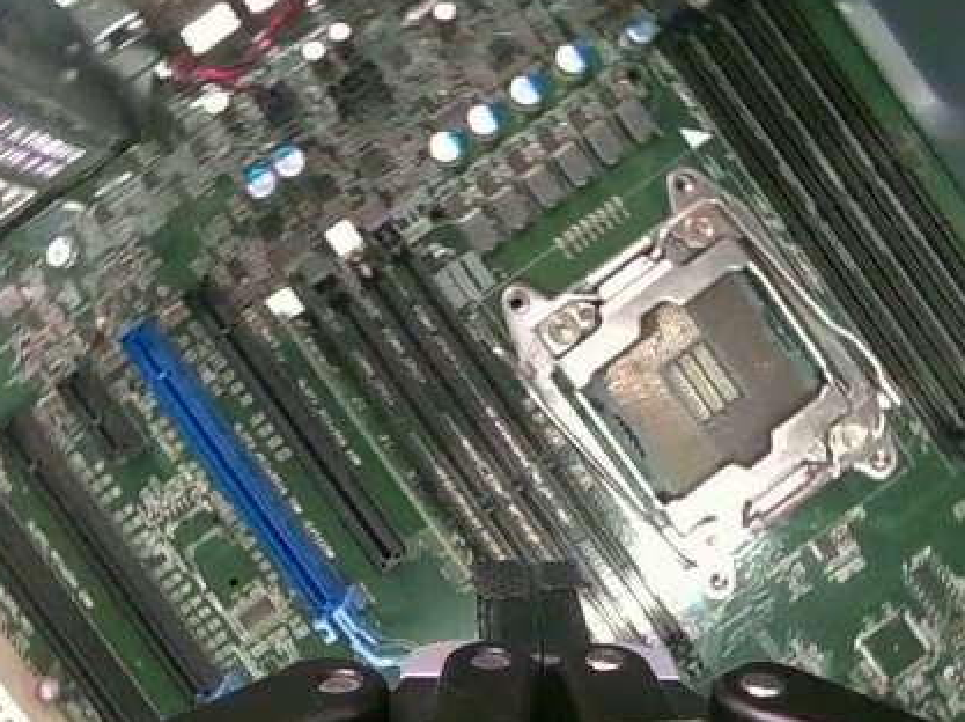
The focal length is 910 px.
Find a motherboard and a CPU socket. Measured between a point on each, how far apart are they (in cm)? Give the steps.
Motherboard: pixel (568, 253), depth ~ 25.1 cm
CPU socket: pixel (702, 376), depth ~ 25.0 cm
Gap in the image plane ~ 5.0 cm
Depth gap = 25.1 - 25.0 = 0.1 cm
Total distance = sqrt(gap in the image plane**2 + depth gap**2) = sqrt(5.0**2 + 0.1**2) = 5.0 cm
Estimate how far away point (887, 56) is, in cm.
25.3
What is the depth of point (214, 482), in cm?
24.7
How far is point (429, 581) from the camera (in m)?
0.249
